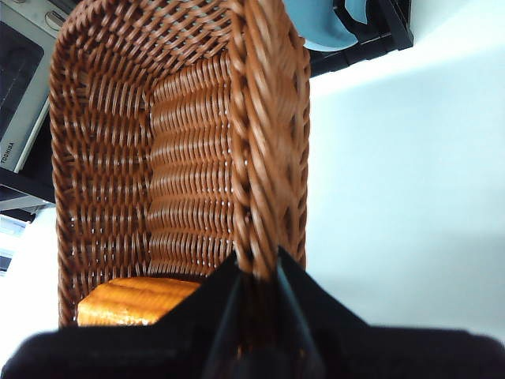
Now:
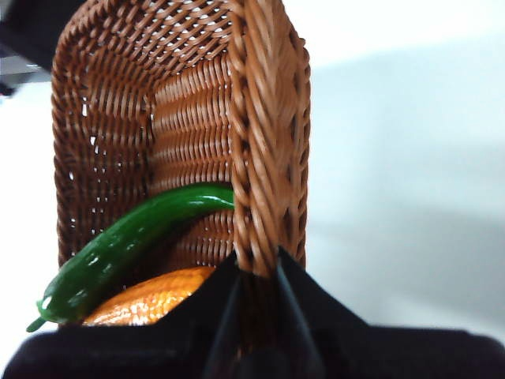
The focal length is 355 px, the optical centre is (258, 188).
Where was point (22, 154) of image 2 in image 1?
[42, 269]
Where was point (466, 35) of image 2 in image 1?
[361, 153]
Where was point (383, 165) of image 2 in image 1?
[312, 259]
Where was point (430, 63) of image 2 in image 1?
[338, 176]
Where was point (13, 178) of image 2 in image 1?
[34, 290]
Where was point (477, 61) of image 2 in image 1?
[369, 173]
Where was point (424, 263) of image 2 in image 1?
hidden
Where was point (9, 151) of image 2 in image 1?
[32, 267]
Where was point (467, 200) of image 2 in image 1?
[369, 284]
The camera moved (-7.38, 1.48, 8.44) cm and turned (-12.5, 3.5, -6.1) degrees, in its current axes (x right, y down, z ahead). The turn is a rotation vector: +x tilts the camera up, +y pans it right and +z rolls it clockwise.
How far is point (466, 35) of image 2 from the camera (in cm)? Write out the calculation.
Match in image 1: (361, 153)
Lens distortion: small
Corrected for the turn = (361, 153) rotated by (12.5, -3.5, 6.1) degrees = (349, 84)
Parallax in x = 349 - 466 = -117 px
Pixels from centre = 349 - 258 = 91 px
Depth = (focal length * move right - pixels from centre * move ahead) / parallax = (355 * (-7.38) - 91 * 8.44) / (-117) = (-2619.9 - 768.04) / (-117) = -3387.94 / (-117) = 29.0 cm
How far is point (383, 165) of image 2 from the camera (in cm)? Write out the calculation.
Match in image 1: (312, 259)
Lens distortion: small
Corrected for the turn = (312, 259) rotated by (12.5, -3.5, 6.1) degrees = (286, 185)
Parallax in x = 286 - 383 = -97 px
Pixels from centre = 286 - 258 = 28 px
Depth = (focal length * move right - pixels from centre * move ahead) / parallax = (355 * (-7.38) - 28 * 8.44) / (-97) = (-2619.9 - 236.32) / (-97) = -2856.22 / (-97) = 29.4 cm
